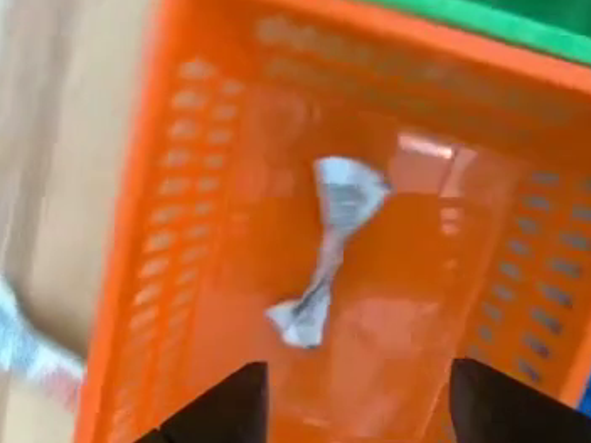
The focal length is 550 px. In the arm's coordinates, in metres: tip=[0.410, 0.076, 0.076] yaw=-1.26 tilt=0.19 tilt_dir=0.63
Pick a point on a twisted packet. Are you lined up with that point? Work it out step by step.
Twisted packet: at (325, 250)
Where the gripper would land: (350, 306)
Error right in the image ≈ -0.008 m
Error up in the image ≈ 0.020 m
Image right, in the arm's axes = (cos(yaw), sin(yaw)) = (cos(-1.26), sin(-1.26)) = (0.306, -0.952)
Image up, in the arm's axes = (-sin(yaw), cos(yaw)) = (0.952, 0.306)
Move = error right * image right + error up * image up = -0.008 * (0.306, -0.952) + 0.020 * (0.952, 0.306) = (0.017, 0.014) m
New position = tip + move = (0.410, 0.076) + (0.017, 0.014) = (0.427, 0.090) m
Distance to move = sqrt(0.017^2 + 0.014^2) = 0.022 m
Lined up (within 0.02 m)? 0.022 >= 0.02, so no
